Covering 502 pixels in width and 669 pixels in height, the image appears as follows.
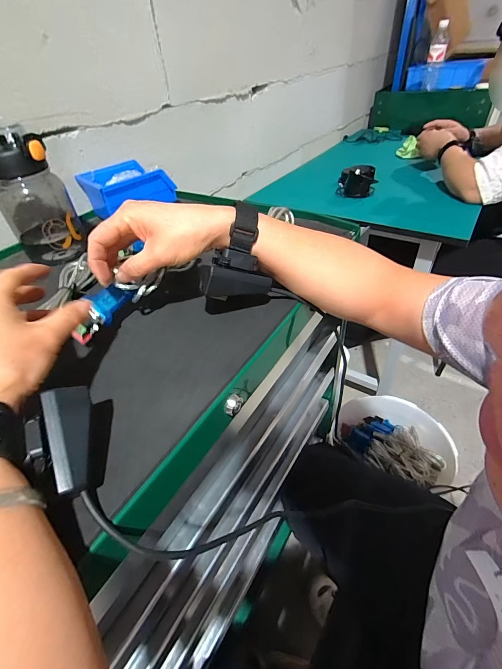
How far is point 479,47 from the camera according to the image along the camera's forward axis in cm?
172.5

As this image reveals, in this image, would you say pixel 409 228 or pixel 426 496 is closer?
pixel 426 496

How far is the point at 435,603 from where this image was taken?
28.7cm

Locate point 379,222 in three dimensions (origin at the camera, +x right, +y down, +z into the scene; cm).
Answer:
(31.7, -27.5, 80.1)

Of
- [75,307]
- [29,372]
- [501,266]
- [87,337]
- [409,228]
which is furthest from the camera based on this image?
[501,266]

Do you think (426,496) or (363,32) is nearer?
(426,496)

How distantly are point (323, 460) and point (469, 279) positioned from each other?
43.1 centimetres

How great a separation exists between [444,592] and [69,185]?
2.440 ft

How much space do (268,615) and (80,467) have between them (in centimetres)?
88.4

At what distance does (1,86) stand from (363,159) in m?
1.160

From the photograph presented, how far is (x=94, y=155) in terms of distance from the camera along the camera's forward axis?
1.944 ft

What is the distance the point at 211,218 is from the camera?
30.6 centimetres

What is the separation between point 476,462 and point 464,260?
2.262 ft

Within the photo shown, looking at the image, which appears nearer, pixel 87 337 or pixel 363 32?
pixel 87 337

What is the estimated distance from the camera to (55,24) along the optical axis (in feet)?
1.600

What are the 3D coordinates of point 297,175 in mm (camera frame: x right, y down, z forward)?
(157, -539, 1103)

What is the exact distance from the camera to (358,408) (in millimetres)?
1002

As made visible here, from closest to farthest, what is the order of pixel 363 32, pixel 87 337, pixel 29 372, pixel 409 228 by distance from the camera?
pixel 29 372 < pixel 87 337 < pixel 409 228 < pixel 363 32

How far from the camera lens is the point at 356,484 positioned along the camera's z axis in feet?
1.972

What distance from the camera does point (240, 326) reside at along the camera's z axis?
0.345 metres

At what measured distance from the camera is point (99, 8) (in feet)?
1.745

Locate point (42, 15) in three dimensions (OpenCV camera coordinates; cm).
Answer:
(-30.2, -46.3, 47.2)

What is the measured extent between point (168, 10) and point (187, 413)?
2.542 ft
